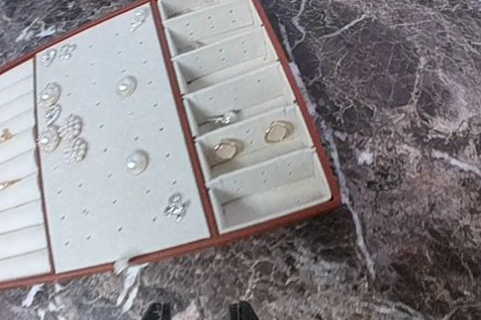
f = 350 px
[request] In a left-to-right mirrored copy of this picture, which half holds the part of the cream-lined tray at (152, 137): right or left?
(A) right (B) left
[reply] A
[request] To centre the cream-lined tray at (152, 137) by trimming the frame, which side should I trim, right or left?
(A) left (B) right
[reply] B
